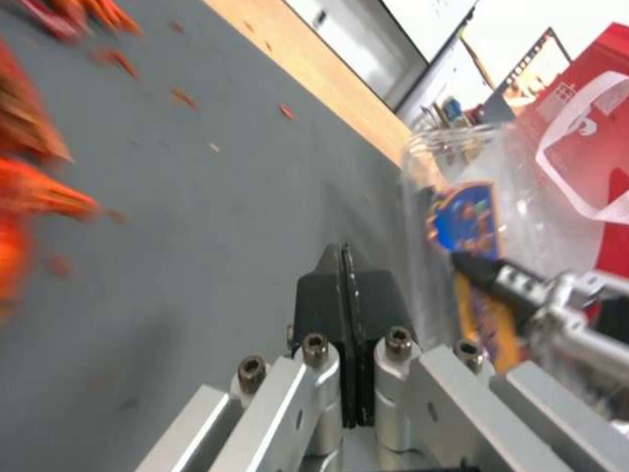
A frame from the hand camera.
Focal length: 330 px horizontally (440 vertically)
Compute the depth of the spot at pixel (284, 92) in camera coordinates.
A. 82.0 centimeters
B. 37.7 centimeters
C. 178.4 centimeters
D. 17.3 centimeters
B. 37.7 centimeters
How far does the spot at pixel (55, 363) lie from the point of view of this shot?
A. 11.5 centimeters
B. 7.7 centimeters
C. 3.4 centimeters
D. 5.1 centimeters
A. 11.5 centimeters
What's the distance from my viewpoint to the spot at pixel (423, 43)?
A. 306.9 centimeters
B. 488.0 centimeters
A. 306.9 centimeters
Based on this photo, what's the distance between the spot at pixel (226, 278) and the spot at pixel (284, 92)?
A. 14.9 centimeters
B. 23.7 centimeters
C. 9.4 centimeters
B. 23.7 centimeters
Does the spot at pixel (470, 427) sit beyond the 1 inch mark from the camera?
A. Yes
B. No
A. Yes
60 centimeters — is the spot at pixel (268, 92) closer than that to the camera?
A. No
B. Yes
B. Yes
